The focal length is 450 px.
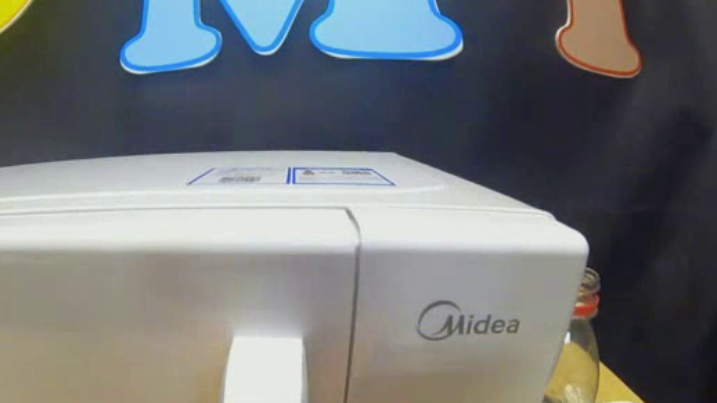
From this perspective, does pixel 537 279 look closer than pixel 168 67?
Yes

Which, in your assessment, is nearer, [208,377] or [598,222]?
[208,377]

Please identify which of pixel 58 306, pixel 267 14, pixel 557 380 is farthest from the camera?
pixel 267 14

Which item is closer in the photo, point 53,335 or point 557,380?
point 53,335

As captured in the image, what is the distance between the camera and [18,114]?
41.2 cm

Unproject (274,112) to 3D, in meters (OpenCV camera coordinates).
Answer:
(-0.078, -0.102, 0.436)

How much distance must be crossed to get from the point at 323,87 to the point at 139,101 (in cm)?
19.0

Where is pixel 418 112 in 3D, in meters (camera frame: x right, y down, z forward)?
(0.062, -0.102, 0.444)

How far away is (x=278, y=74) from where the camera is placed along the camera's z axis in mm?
429

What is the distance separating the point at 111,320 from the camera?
0.333 feet

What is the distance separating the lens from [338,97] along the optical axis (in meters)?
0.437

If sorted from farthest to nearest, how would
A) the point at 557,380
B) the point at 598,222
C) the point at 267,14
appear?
the point at 598,222 → the point at 267,14 → the point at 557,380

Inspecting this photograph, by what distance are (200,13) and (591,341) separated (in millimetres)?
458

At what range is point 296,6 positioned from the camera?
417 millimetres

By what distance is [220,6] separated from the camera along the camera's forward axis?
1.360ft

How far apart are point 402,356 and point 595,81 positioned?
48.1cm

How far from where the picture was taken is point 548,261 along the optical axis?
115 mm

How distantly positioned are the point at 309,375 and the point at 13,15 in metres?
0.581

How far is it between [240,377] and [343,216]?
0.175 ft

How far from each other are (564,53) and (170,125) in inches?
16.99

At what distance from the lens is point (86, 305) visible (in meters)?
0.100

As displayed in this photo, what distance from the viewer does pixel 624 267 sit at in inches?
19.57

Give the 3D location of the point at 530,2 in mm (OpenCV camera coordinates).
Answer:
(200, -260, 434)
